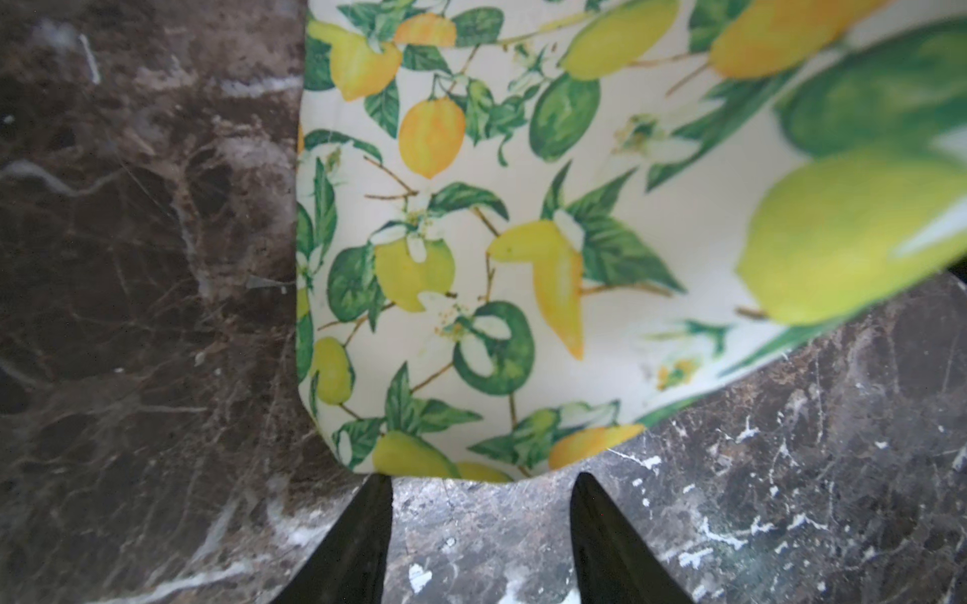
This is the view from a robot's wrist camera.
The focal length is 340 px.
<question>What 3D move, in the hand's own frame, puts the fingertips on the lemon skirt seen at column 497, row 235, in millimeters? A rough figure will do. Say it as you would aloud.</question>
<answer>Five millimetres to the right, sixty-six millimetres up, fourteen millimetres forward</answer>
